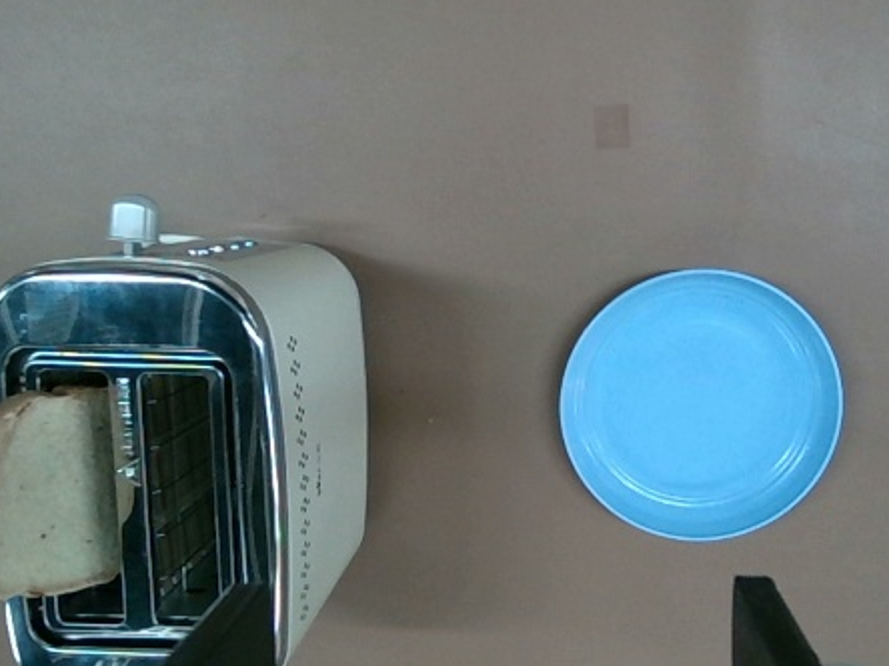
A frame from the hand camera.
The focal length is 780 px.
To reach the blue plate at pixel (699, 395), the hand has to go right.
